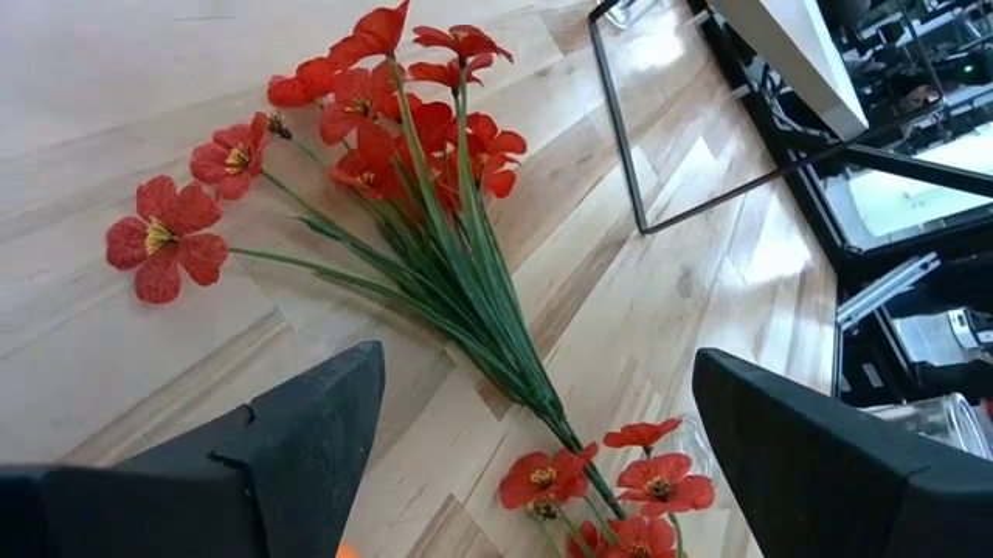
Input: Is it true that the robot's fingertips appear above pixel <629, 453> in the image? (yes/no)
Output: yes
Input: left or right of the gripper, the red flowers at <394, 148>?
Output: left
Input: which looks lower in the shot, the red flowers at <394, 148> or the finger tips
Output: the finger tips
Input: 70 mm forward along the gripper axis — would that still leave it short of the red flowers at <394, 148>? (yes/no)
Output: yes
